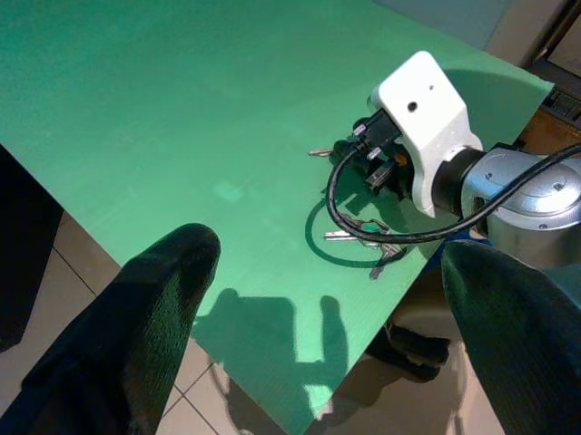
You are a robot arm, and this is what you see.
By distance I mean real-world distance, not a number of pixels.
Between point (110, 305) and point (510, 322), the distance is 7.5 centimeters.
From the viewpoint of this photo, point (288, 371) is 25.4 centimeters away.
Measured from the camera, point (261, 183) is 32.7 centimeters away.
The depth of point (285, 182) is 32.9 centimeters.
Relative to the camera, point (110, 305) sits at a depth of 6.4 centimeters.
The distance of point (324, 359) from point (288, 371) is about 2.7 centimeters.
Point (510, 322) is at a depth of 7.3 centimeters.
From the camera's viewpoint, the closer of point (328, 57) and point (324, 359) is point (324, 359).
